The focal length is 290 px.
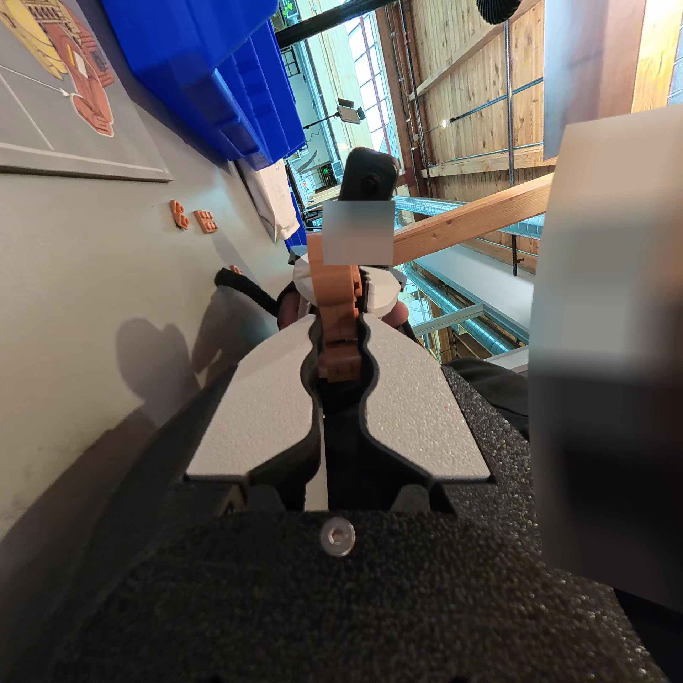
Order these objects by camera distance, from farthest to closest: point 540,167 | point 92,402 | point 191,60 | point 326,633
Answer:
1. point 540,167
2. point 191,60
3. point 92,402
4. point 326,633

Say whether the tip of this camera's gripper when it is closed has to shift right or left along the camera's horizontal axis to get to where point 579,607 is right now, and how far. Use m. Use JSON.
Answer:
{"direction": "right", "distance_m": 0.038}

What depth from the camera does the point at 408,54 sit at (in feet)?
14.739

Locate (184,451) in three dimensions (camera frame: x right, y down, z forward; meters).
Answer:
(-0.037, 0.026, 0.067)

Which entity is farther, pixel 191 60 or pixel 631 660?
pixel 191 60

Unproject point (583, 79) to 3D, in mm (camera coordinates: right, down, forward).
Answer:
(1379, -1495, 1633)

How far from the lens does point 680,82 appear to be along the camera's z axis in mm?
1322

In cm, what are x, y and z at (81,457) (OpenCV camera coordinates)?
(-7.3, 3.3, 8.0)

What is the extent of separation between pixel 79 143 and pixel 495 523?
0.188 metres

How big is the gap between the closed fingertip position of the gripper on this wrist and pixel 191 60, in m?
0.194

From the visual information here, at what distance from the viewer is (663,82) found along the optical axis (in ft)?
5.082

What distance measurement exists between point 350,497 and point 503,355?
2.604 metres

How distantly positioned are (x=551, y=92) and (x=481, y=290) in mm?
2212

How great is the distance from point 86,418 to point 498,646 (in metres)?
0.110

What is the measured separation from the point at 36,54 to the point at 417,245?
1832mm

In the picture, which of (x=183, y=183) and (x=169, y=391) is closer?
(x=169, y=391)

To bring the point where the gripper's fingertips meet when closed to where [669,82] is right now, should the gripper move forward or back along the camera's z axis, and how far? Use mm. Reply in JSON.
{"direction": "forward", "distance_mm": 1388}

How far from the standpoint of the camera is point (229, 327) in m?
0.204

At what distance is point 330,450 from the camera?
342mm

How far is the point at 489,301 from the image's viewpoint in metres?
3.386

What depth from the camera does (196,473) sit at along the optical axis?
6.2 centimetres

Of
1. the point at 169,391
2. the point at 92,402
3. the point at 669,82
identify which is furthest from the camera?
the point at 669,82

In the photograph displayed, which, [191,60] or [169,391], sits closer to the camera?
[169,391]

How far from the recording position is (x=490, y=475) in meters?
0.063

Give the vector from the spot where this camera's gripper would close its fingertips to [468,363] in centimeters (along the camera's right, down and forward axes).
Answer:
(19.1, 4.4, 28.8)

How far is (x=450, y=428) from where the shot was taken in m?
0.073

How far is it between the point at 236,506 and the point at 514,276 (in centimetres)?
423.0
